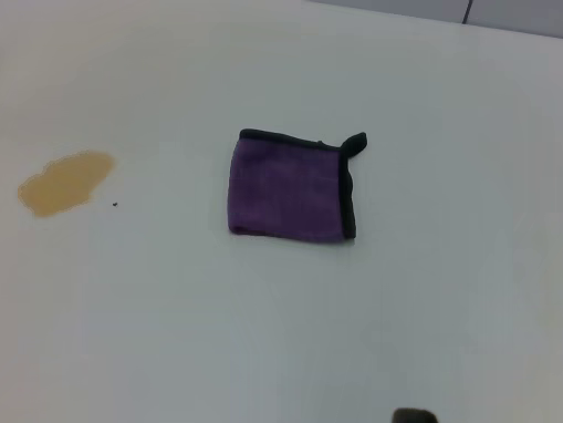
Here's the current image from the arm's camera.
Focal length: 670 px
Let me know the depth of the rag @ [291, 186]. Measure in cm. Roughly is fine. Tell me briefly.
Looking through the camera, the rag @ [291, 186] is about 61 cm away.

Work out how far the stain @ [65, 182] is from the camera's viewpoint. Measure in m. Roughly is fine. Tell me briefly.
Measured from the camera, the stain @ [65, 182] is 0.60 m away.

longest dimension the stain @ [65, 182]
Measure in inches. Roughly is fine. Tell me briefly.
The real-world length of the stain @ [65, 182] comes to approximately 3 in.

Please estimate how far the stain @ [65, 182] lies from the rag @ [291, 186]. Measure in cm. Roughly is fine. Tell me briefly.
The vector from the stain @ [65, 182] to the rag @ [291, 186] has a length of 20 cm.

